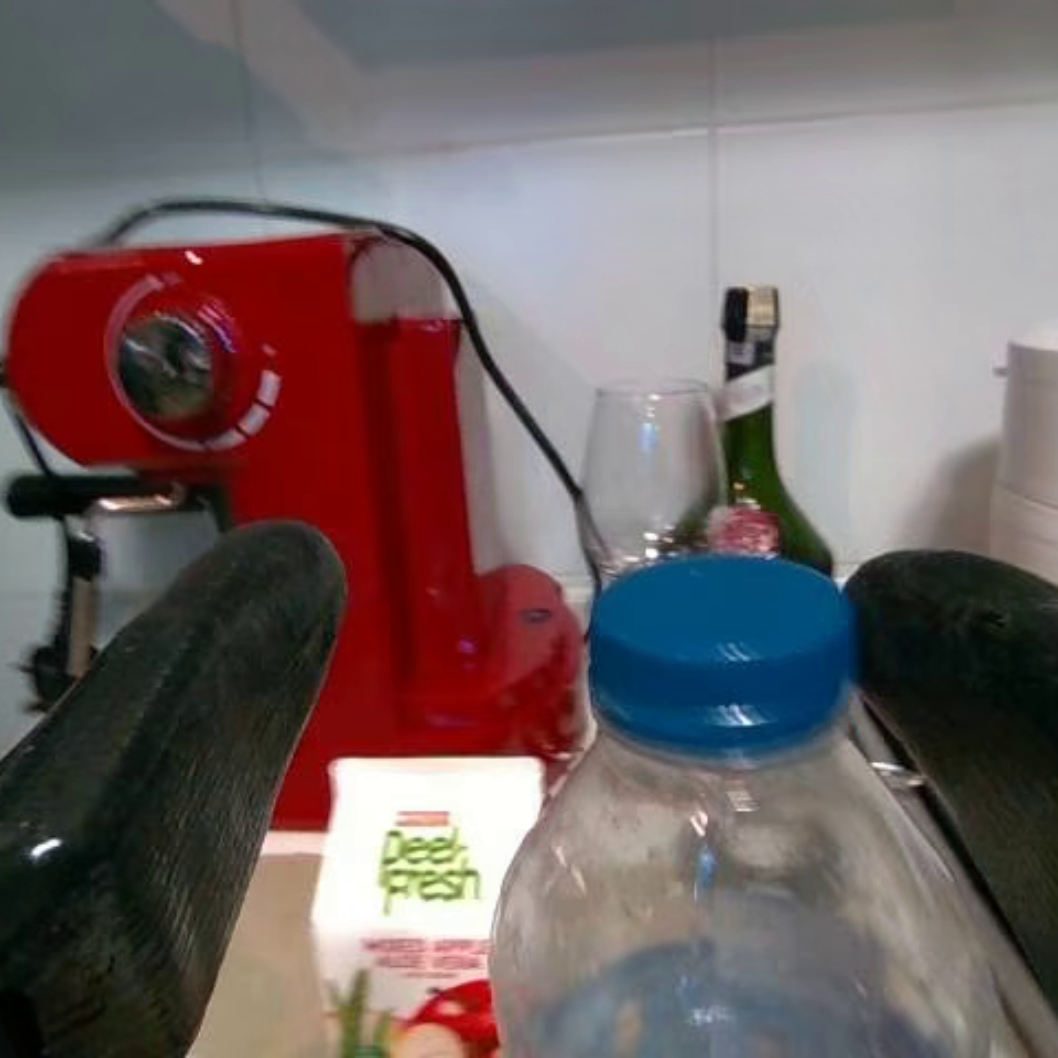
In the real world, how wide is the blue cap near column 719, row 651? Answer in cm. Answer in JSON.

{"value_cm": 2.8}

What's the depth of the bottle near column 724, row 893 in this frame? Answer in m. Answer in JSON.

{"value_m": 0.097}

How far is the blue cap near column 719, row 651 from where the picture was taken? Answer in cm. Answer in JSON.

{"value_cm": 9.1}

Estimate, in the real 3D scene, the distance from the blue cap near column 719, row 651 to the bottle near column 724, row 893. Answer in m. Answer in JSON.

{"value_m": 0.028}

